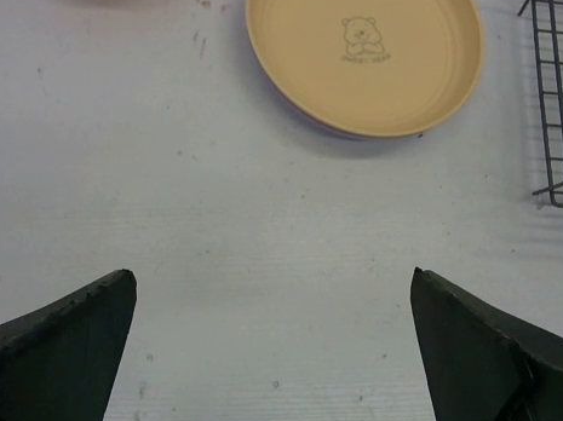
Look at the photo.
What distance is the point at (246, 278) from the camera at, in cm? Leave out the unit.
35.4
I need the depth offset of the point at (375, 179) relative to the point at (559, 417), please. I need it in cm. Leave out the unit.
31.5
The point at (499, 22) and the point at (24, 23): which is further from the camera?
point at (499, 22)
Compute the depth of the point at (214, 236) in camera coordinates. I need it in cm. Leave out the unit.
35.8
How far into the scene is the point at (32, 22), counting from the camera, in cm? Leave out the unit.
37.5
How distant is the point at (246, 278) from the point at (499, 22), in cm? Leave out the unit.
33.3
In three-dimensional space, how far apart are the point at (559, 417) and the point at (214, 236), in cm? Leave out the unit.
30.3
